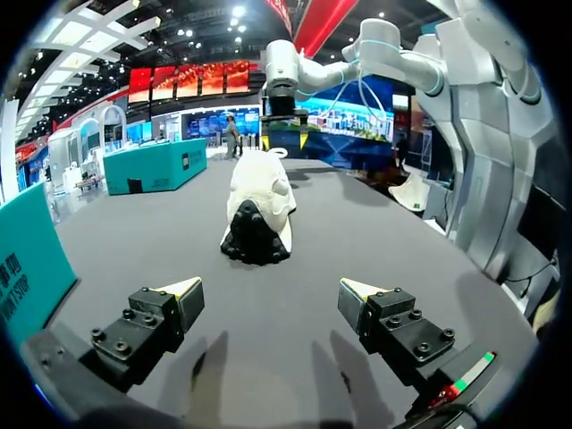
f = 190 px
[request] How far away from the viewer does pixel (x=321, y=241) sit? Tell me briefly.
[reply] Looks like 26.9 cm.
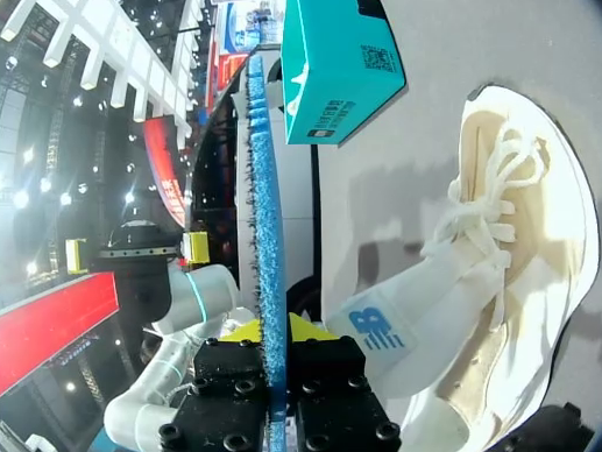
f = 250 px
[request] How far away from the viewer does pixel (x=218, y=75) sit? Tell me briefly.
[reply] Looks like 533.1 cm.
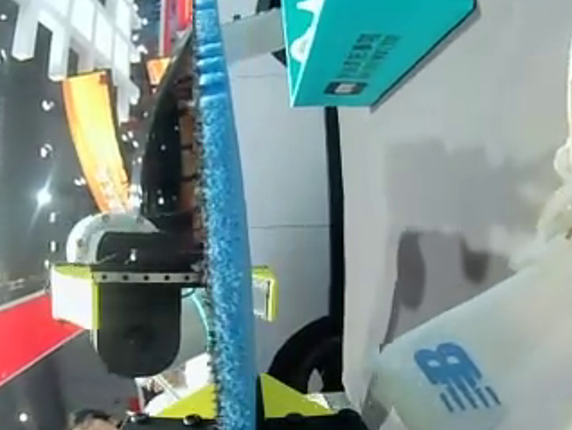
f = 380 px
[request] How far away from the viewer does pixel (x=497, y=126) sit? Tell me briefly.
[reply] Looks like 28.2 cm.
